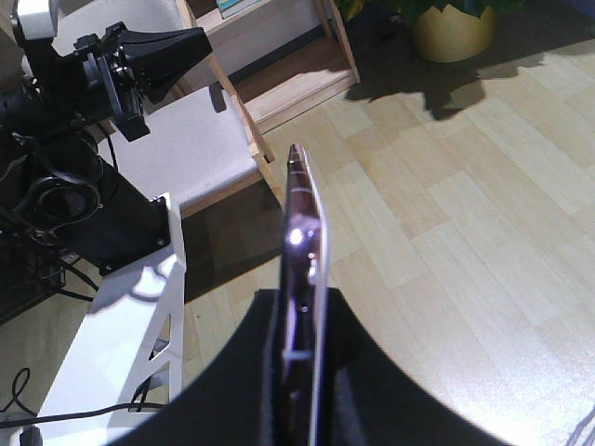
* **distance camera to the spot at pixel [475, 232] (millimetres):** 1280
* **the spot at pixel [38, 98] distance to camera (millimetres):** 388
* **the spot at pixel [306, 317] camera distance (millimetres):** 83
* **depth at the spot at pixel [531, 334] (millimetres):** 1080
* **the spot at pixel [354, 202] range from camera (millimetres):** 1482
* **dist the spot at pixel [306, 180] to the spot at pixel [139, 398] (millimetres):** 435
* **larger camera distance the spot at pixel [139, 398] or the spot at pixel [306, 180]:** spot at pixel [139, 398]
